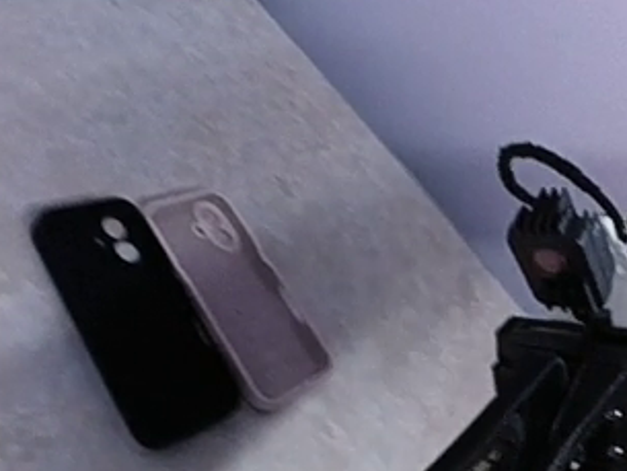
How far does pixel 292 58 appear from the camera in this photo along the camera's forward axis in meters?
0.713

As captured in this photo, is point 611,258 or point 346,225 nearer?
point 611,258

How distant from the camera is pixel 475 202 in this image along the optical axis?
30.49 inches

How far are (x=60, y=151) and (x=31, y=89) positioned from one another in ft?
0.177

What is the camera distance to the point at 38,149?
17.24 inches

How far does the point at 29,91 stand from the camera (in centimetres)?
46.0

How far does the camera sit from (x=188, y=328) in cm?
42.7

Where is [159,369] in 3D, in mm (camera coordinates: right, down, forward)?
(-86, 75, 398)

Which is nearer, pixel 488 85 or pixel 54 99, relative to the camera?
pixel 54 99

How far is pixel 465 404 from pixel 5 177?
15.04 inches

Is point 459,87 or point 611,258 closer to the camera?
point 611,258

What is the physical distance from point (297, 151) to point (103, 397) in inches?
12.30

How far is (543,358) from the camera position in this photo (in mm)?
292

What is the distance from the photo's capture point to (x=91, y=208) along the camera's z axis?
0.432m

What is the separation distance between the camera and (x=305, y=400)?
46.1 centimetres

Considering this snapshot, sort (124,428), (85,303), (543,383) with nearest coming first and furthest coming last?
(543,383)
(124,428)
(85,303)

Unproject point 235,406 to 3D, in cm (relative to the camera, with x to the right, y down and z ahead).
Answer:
(-4.5, 10.0, 41.6)

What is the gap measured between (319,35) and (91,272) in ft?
1.608

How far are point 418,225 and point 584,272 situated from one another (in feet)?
1.298

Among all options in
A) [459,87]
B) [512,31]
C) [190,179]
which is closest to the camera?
[190,179]

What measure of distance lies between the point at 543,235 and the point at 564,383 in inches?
2.65

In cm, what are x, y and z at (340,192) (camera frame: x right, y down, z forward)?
(2.3, -3.7, 62.3)

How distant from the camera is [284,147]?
0.611 meters
